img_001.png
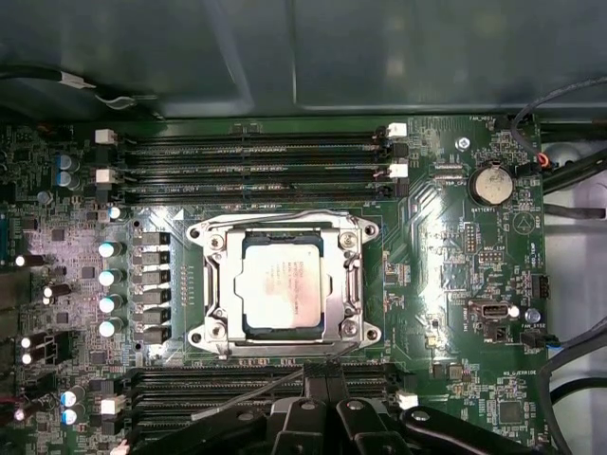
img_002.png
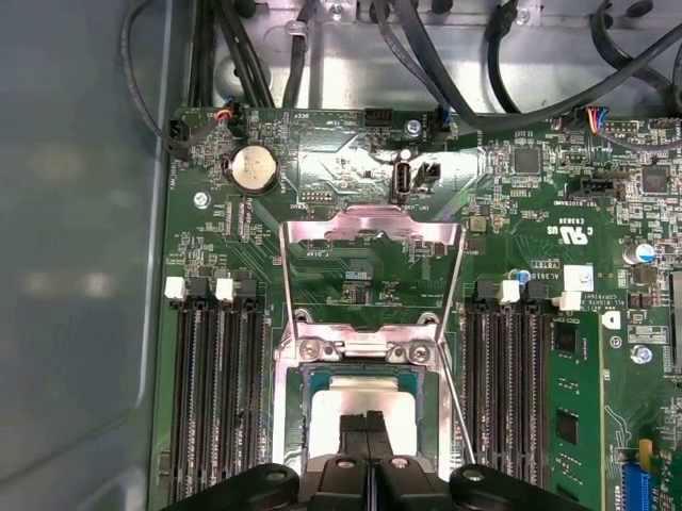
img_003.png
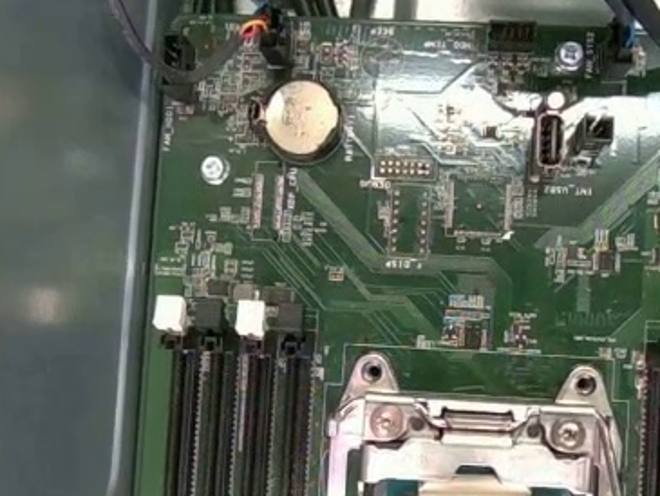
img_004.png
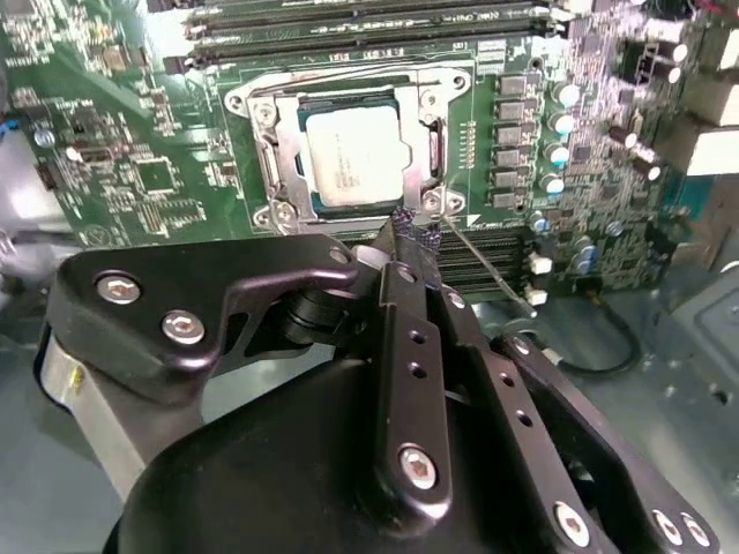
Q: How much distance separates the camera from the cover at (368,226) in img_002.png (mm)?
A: 184 millimeters
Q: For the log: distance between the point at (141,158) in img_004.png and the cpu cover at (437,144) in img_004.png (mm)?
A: 133 millimeters
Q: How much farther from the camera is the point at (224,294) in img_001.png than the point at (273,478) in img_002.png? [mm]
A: 96 millimeters
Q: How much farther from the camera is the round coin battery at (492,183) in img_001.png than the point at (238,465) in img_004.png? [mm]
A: 139 millimeters
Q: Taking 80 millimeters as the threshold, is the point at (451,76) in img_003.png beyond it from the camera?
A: yes
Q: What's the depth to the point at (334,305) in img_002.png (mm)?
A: 185 millimeters
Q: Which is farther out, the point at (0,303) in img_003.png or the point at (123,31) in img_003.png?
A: the point at (123,31) in img_003.png
